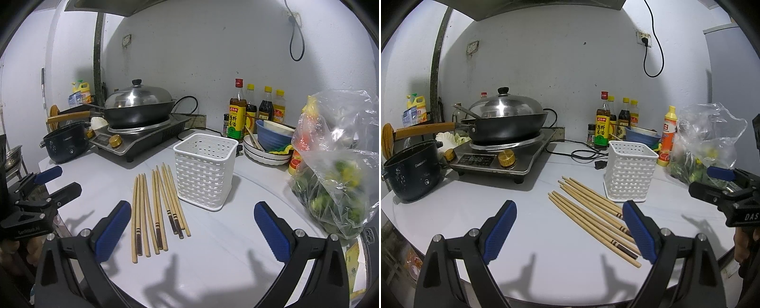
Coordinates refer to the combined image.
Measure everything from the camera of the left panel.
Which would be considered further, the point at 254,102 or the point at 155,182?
the point at 254,102

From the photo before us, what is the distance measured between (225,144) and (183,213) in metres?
0.165

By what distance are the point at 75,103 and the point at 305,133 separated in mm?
1254

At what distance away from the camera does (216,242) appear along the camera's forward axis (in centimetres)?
20.9

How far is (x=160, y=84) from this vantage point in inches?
29.64

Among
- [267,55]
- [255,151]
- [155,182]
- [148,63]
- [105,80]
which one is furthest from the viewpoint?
[105,80]

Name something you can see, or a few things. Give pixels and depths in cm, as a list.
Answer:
- empty white basket (204, 175): 24.2 cm
- chopsticks (156, 209): 27.2 cm
- counter (213, 260): 18.0 cm

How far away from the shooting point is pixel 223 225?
0.792ft

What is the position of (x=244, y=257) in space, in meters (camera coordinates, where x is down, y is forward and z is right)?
(0.154, 0.178, 0.082)

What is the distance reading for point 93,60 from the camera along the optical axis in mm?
826

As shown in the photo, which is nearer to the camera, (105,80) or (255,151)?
(255,151)

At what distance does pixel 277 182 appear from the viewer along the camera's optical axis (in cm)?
34.1

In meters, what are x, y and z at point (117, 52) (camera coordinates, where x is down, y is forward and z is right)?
(-0.816, 0.772, -0.571)

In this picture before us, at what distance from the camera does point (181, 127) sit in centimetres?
62.7

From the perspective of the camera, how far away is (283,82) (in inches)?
18.51

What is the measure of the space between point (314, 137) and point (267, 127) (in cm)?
22.0

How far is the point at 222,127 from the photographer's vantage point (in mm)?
704

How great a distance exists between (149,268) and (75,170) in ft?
1.451
